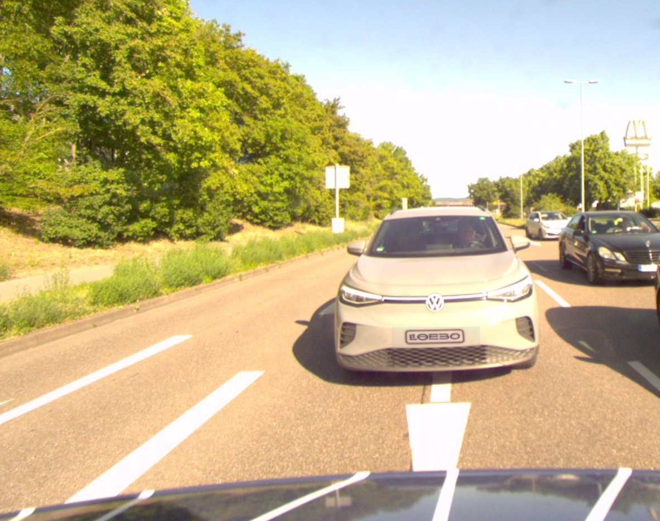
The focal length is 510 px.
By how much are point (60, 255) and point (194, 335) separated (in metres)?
9.05

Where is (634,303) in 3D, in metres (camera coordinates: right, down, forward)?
(5.19, 0.79, 7.82)

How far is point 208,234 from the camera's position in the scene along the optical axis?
73.5 feet

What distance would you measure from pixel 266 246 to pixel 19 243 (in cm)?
625

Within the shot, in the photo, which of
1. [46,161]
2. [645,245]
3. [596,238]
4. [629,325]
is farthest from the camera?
[46,161]

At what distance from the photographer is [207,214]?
2179cm

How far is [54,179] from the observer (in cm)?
1599

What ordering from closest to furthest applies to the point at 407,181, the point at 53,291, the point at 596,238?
the point at 596,238 → the point at 53,291 → the point at 407,181

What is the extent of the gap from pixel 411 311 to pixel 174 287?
771 cm

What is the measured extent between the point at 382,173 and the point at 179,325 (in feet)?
189

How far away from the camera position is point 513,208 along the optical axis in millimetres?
65199

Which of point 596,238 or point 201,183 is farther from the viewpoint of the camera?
point 201,183

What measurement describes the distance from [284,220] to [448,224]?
26.6 m

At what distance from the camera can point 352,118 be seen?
47.0m

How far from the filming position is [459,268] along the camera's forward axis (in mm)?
5019

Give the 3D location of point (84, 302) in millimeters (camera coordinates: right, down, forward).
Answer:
(-3983, 673, 10177)

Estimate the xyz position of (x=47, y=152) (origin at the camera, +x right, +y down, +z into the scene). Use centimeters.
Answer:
(-928, -383, 2022)

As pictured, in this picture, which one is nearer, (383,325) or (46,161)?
(383,325)

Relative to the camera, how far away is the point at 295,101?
33.2 m

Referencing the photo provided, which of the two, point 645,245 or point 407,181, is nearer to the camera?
point 645,245

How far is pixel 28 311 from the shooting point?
815 cm

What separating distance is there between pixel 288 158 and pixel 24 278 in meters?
18.4

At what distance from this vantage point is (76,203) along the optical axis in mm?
16815
